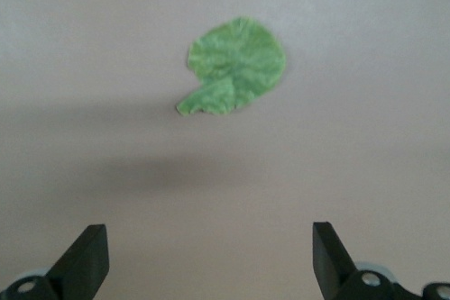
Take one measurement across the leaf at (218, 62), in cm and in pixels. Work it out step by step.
True size ≈ 10.0 cm
Endpoints: (202, 36), (246, 104)
Apparent size = √((246 − 202)² + (104 − 36)²) = 81 px
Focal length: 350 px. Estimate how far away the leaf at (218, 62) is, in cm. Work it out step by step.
Distance = focal length × true size ÷ apparent size = 350 × 10.0 ÷ 81 = 43.2 cm
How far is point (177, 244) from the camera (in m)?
0.462
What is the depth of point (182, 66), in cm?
43.2
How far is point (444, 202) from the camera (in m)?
0.456
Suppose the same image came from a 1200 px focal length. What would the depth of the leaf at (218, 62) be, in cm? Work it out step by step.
Distance = focal length × true size ÷ apparent size = 1200 × 10.0 ÷ 81 = 148.1 cm
